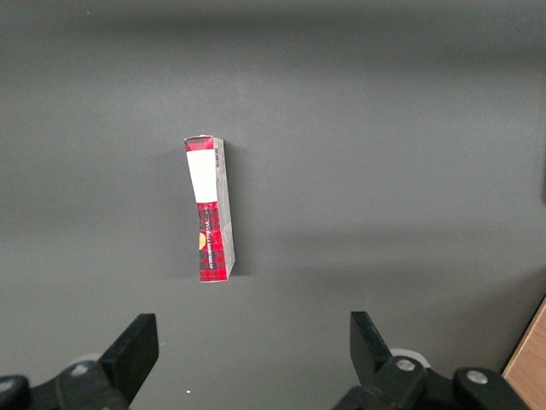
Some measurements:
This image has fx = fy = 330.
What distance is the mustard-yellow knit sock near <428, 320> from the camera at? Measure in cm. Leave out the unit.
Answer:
no mustard-yellow knit sock visible
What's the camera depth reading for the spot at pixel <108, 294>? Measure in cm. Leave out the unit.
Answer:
56.1
